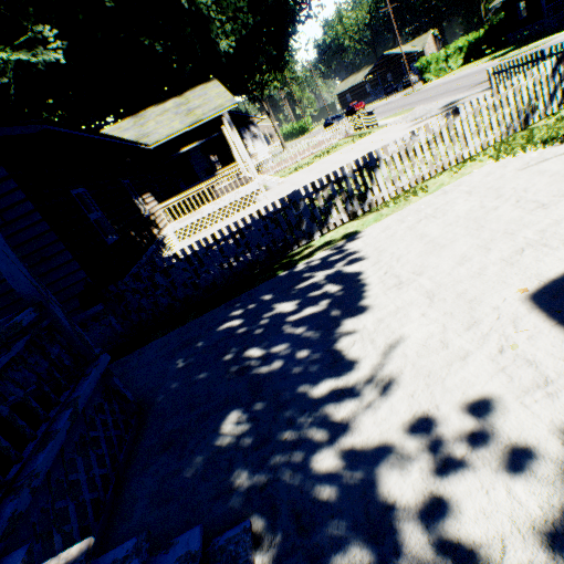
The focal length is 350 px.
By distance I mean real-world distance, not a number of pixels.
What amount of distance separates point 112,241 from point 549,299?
1003cm

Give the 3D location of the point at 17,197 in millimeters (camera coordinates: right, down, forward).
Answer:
(-5117, -1655, 7286)

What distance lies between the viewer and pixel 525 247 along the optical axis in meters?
4.34

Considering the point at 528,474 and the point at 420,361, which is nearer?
the point at 528,474

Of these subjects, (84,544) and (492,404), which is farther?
(492,404)

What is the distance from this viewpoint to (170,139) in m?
17.5

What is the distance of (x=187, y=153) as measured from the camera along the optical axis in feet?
95.6

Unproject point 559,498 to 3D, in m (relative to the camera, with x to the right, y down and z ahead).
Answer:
(1.69, 1.32, 2.06)

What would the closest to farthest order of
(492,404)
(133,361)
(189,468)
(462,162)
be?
(492,404) → (189,468) → (133,361) → (462,162)

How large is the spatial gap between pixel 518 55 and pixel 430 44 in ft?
168

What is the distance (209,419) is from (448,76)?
44332 millimetres

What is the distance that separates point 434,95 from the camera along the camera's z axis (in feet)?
86.3

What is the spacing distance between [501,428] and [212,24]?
22727 mm

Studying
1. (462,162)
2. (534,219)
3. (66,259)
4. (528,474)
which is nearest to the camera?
(528,474)

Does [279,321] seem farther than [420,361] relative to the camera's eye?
Yes

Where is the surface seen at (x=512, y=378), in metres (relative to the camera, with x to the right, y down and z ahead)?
(1.97, 0.82, 2.88)

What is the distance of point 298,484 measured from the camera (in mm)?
3048

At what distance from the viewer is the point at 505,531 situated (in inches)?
81.1

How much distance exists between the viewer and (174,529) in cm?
330

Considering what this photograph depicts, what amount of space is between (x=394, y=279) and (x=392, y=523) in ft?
11.2

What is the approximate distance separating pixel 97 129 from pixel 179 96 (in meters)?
47.9

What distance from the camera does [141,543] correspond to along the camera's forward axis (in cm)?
259

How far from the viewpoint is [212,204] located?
17421 mm
